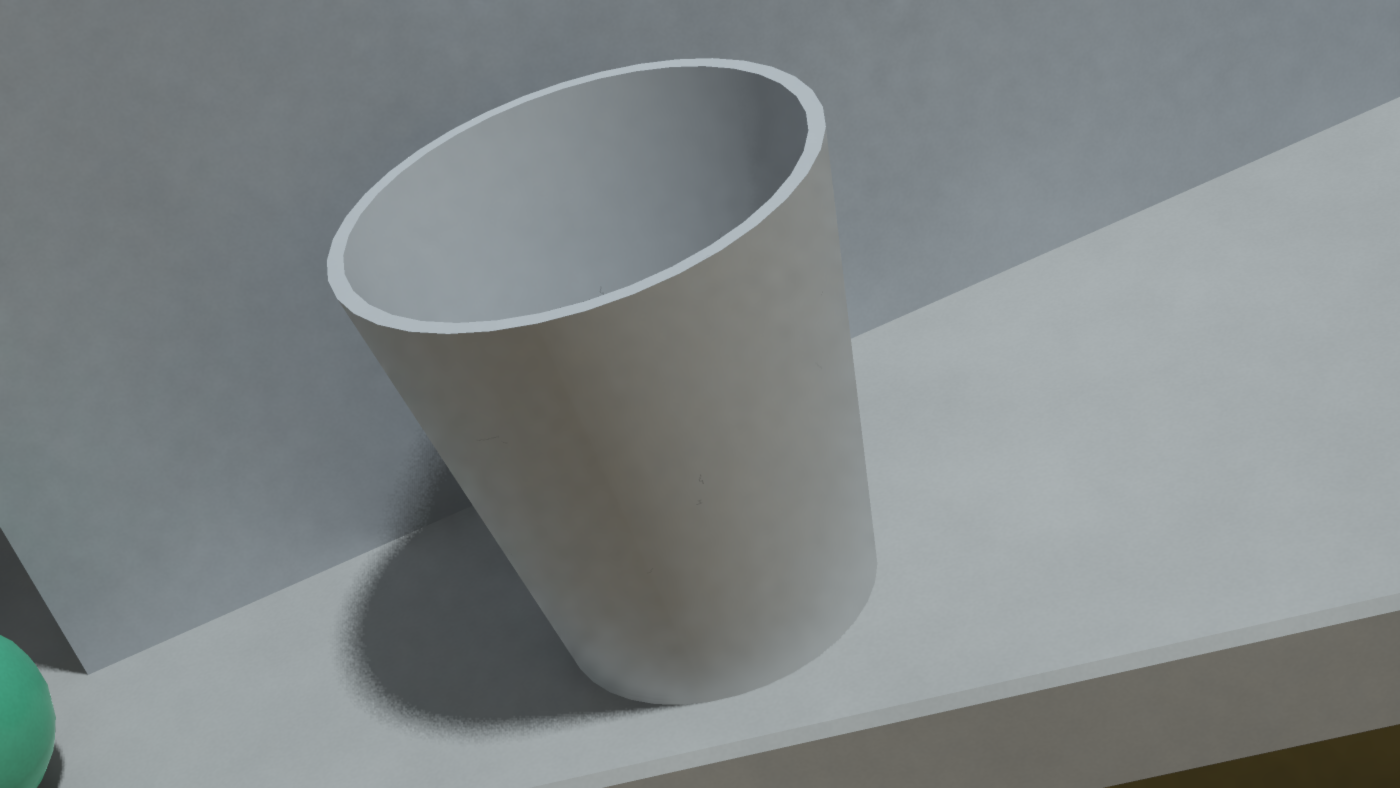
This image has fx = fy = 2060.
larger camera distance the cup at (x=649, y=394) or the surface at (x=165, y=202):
the surface at (x=165, y=202)
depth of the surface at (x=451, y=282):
387 mm
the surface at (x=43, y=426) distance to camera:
413 mm
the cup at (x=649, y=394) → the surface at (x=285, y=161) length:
115 mm
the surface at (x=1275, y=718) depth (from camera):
361 mm
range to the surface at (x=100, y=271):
403 mm
